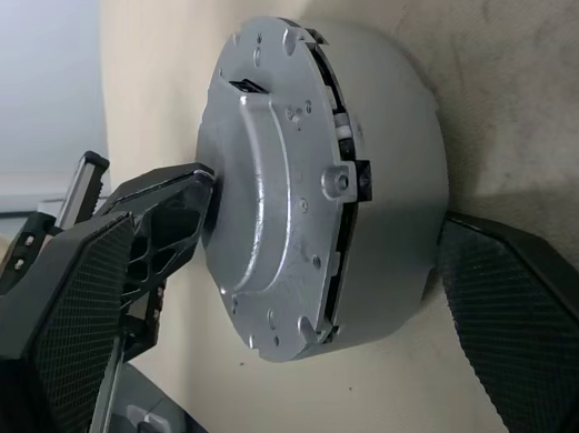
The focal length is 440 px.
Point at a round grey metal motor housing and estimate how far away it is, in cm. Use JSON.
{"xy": [385, 187], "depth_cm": 8.2}
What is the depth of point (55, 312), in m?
0.062
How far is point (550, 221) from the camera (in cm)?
8.2
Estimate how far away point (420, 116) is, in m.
0.089
